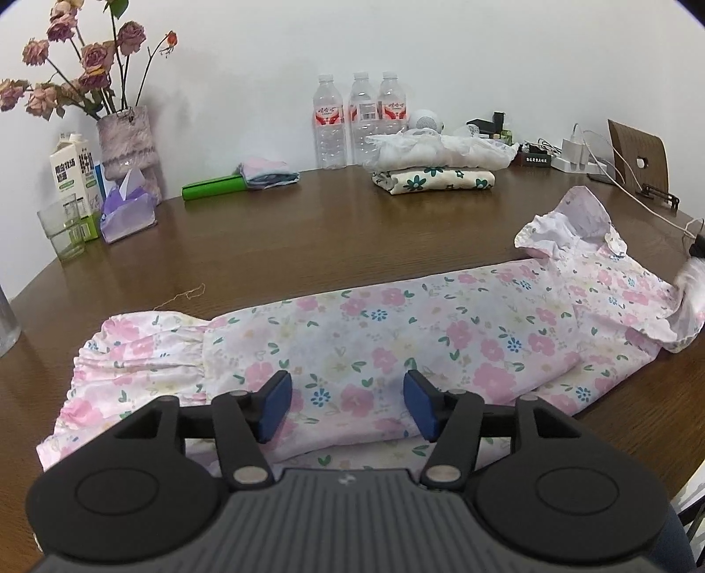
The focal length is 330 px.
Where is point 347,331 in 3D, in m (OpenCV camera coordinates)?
(-0.001, 0.019, 0.179)

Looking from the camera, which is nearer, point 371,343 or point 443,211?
point 371,343

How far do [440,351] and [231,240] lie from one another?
0.998ft

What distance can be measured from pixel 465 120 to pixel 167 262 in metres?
0.76

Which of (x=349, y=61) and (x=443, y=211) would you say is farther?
(x=349, y=61)

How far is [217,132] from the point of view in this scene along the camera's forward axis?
654 millimetres

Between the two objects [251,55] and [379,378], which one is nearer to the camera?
[379,378]

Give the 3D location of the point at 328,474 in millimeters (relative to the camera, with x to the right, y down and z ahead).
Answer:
(-4, 37, 61)

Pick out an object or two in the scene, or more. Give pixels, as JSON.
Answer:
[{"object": "floral dress", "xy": [397, 326]}]

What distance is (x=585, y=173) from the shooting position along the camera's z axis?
671 mm

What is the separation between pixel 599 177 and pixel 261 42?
895 mm

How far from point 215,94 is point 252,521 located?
2.647ft

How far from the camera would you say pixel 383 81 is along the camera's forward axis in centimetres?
63.7

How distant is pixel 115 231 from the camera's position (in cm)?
44.6

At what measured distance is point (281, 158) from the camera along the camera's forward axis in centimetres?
71.7

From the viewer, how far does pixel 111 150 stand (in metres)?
0.51

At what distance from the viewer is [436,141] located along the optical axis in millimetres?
441

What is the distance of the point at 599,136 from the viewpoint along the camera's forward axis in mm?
711
